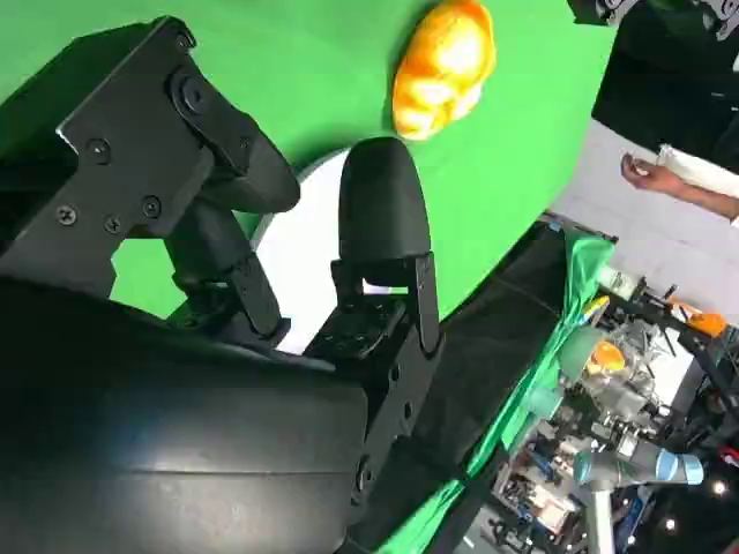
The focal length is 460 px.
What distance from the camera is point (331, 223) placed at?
13.71 inches

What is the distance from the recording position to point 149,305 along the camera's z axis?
0.845ft

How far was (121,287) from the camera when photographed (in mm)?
239

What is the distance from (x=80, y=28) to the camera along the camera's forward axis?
0.567 feet

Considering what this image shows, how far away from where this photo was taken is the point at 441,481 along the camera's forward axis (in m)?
0.910
